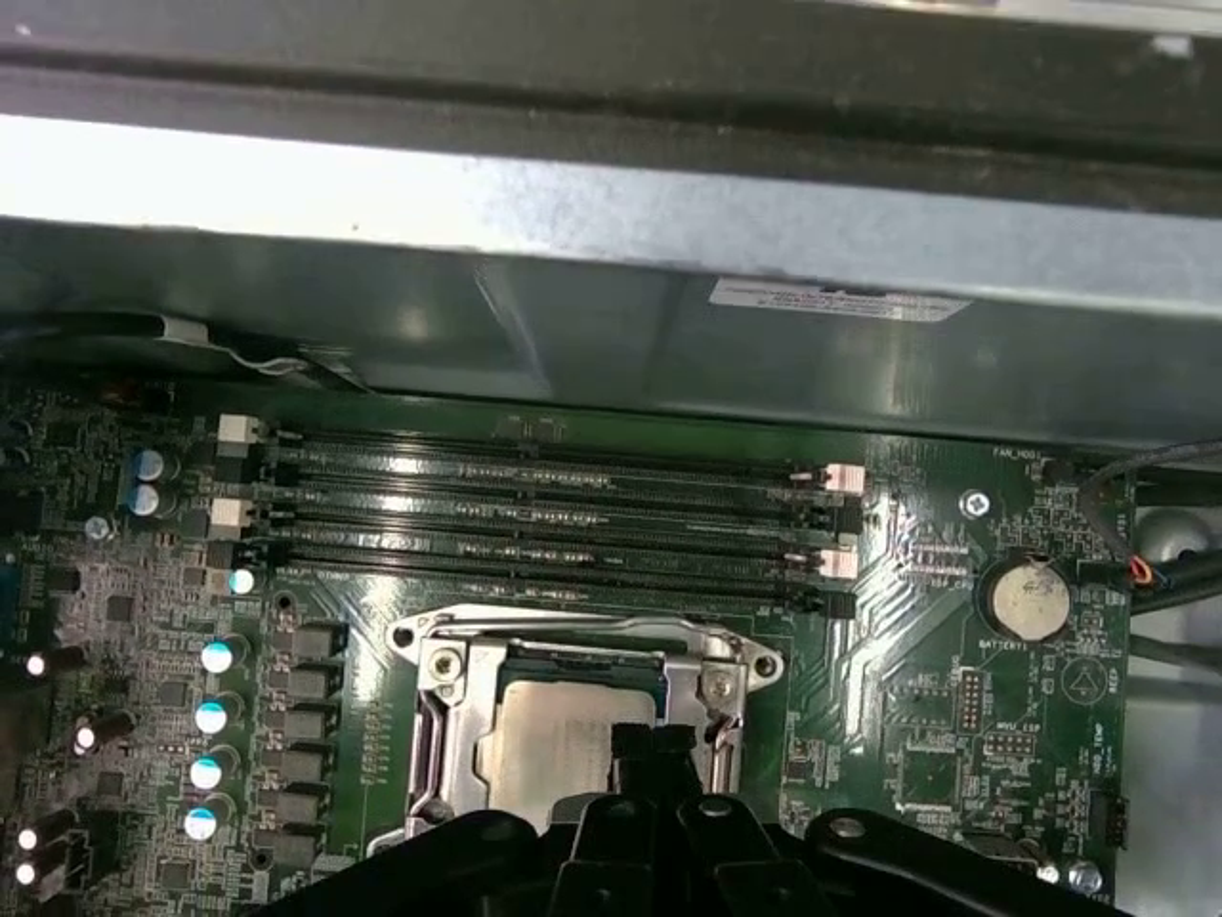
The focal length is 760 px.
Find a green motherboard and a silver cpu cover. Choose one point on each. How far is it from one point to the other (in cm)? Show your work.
Green motherboard: pixel (277, 524), depth: about 19.0 cm
Silver cpu cover: pixel (503, 740), depth: about 18.8 cm
Offset across the image: about 7.8 cm
Depth offset = 19.0 - 18.8 = 0.2 cm
Straight-line distance = sqrt(offset across the image^2 + depth offset^2) = sqrt(7.8^2 + 0.2^2) = 7.8 cm
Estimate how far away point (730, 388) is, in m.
0.156
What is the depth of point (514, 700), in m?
0.188
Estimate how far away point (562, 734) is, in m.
0.188
